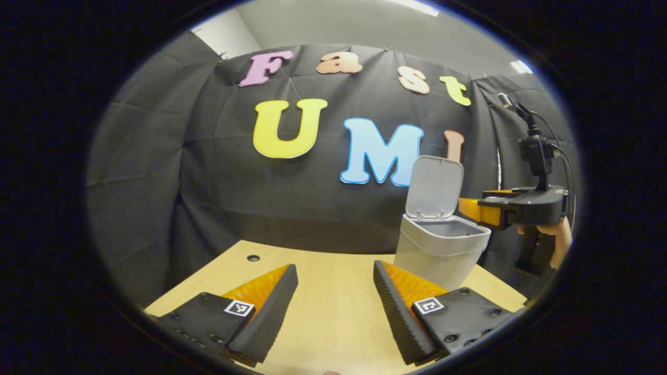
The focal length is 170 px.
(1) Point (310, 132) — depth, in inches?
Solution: It's about 25.8 in away.
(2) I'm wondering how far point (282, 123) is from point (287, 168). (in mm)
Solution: Looks like 234 mm.
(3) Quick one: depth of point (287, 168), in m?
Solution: That's 0.667 m.
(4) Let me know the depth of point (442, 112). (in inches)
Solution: 25.4 in.
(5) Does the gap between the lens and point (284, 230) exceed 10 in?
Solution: Yes.
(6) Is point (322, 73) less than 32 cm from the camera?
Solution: No.
